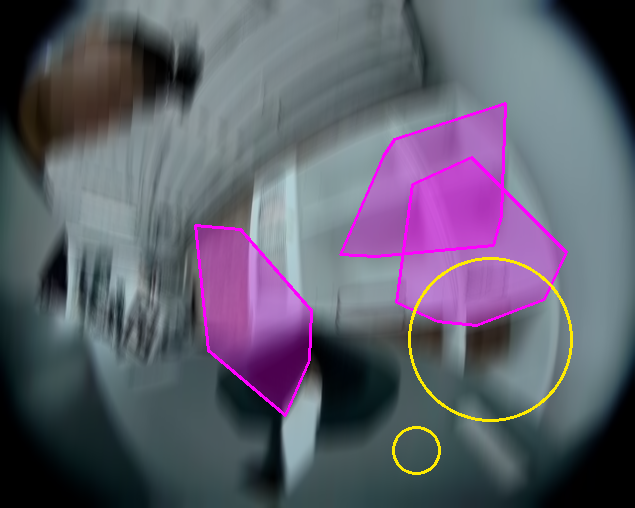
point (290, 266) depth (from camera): 49.2 cm
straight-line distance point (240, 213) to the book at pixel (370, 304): 154.6 cm
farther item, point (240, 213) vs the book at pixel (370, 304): point (240, 213)
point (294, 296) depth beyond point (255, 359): 40.9 cm
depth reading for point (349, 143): 51.5 cm
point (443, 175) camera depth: 29.3 cm
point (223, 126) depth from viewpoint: 111.3 cm
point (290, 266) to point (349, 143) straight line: 52.7 cm
